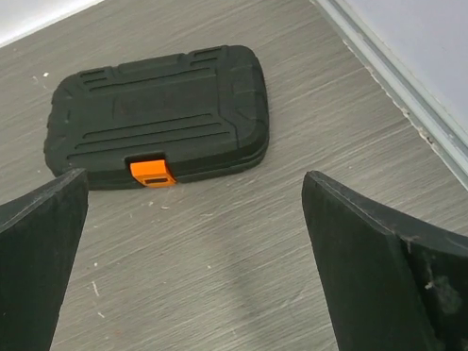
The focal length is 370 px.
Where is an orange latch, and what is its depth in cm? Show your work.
Pixel: (152, 174)
Opposite edges: (133, 176), (169, 172)
Apparent size = √((169 - 133)² + (176 - 172)²) = 36 px
Actual size ≈ 3.8 cm
Distance = focal length · actual size / apparent size = 370 · 3.8 / 36 = 39.1 cm
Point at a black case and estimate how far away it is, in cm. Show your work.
Pixel: (192, 109)
Opposite edges: (44, 142), (267, 103)
Apparent size = √((267 - 44)² + (142 - 103)²) = 226 px
Actual size ≈ 24.4 cm
Distance = focal length · actual size / apparent size = 370 · 24.4 / 226 = 39.9 cm
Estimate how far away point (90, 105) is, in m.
0.416
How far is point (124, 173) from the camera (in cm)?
38.1
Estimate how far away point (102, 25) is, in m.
0.576
